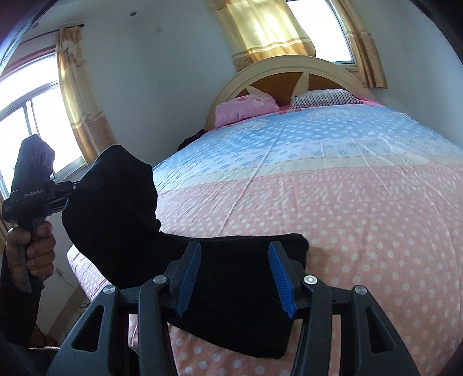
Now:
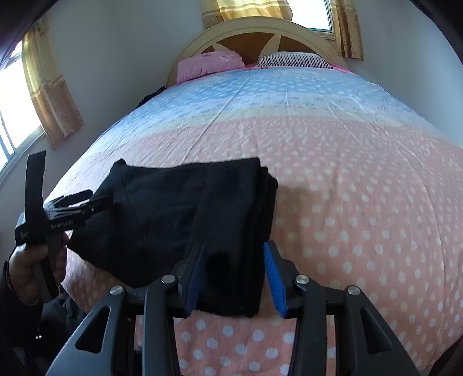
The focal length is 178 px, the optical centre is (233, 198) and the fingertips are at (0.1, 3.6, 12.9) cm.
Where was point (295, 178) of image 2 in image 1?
[329, 239]
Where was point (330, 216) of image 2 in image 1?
[357, 275]
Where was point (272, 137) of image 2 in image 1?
[309, 194]
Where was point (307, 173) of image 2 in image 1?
[340, 233]
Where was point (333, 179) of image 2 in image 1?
[363, 238]
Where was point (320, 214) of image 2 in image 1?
[349, 274]
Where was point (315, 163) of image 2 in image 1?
[348, 222]
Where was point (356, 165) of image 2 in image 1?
[385, 219]
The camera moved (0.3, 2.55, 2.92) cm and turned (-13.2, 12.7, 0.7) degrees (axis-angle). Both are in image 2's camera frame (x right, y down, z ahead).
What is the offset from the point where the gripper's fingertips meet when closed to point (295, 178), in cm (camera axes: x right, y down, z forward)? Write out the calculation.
Same point in image 1: (329, 239)
Lens distortion: too large to triangulate
Estimated depth ≈ 19.9 cm
Right of the camera ≈ 7.3 cm
Down from the camera ≈ -2.4 cm
From the fingertips = (right, down, depth) − fingertips = (7.3, -2.4, 19.9) − (0.1, 3.6, 12.9) = (7.2, -6.0, 7.0) cm
Would the fingertips close on that exact spot? no
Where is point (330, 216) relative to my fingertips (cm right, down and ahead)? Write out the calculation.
Same point in image 1: (357, 275)
Lens distortion: too large to triangulate
Estimated depth ≈ 15.4 cm
Right of the camera ≈ 9.3 cm
Down from the camera ≈ 1.7 cm
From the fingertips = (right, down, depth) − fingertips = (9.3, 1.7, 15.4) − (0.1, 3.6, 12.9) = (9.2, -1.9, 2.5) cm
Would the fingertips close on that exact spot? no
